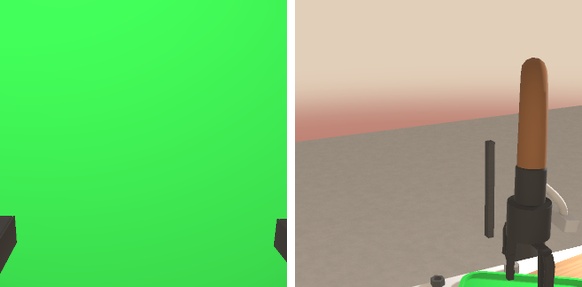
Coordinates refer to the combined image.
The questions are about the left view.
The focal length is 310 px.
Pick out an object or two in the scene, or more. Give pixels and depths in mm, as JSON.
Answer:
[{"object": "tray", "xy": [127, 113], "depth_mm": 171}]

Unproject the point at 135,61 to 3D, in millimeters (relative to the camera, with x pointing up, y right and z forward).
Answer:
(43, -5, 163)

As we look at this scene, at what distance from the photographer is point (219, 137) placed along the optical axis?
7.00 inches

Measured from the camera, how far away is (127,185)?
0.183m

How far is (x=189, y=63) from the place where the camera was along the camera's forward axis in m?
0.165

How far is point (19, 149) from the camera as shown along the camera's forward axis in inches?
6.82

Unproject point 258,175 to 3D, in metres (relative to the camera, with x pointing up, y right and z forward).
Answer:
(-0.017, 0.063, 0.186)

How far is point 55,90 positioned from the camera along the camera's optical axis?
0.540ft

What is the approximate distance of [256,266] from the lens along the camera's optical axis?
0.203m

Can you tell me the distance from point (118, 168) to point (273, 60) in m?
0.100

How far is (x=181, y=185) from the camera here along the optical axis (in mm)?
185

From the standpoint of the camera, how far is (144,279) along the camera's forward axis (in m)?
0.202
